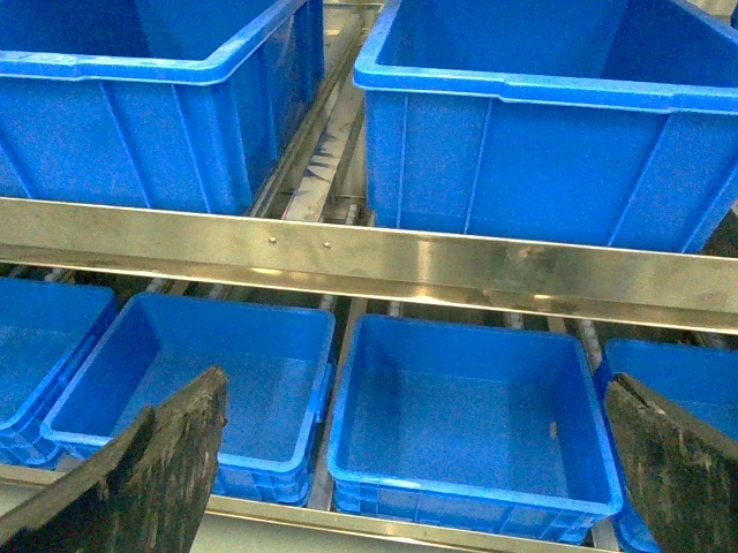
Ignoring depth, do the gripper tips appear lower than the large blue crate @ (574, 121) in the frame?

yes

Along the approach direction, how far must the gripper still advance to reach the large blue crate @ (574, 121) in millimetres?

300 millimetres

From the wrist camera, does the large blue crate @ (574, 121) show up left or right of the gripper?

right

